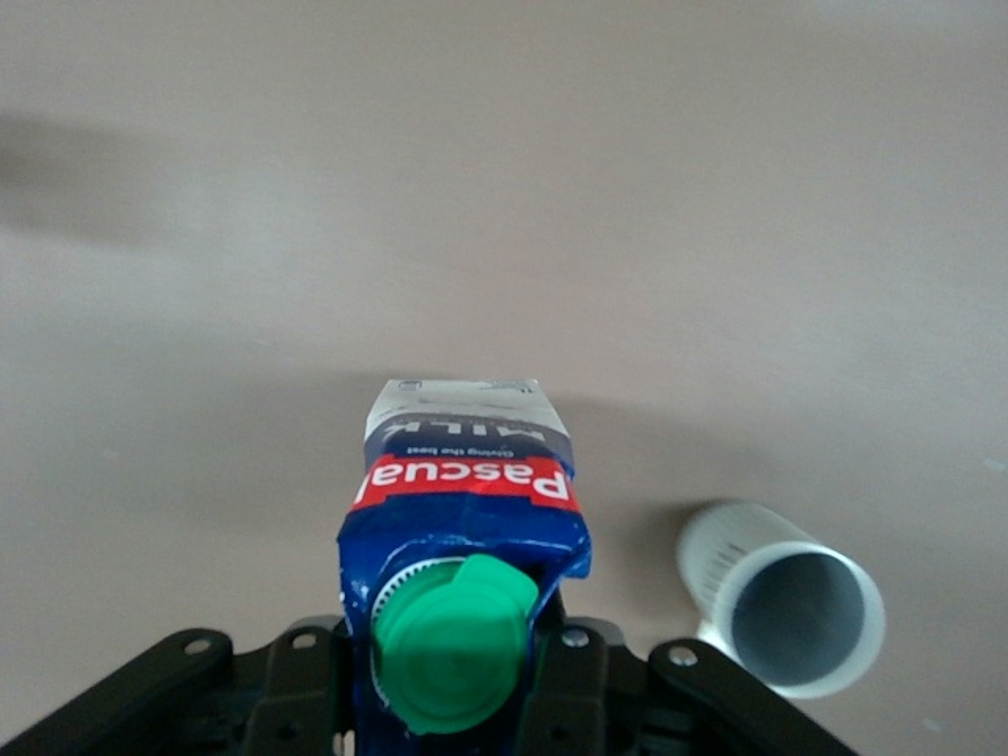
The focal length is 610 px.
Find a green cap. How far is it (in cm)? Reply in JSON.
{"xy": [449, 629], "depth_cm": 11.0}
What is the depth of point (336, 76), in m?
0.398
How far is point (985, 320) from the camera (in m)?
0.394
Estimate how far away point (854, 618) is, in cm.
33.2
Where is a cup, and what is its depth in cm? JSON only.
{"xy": [744, 550], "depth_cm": 33.5}
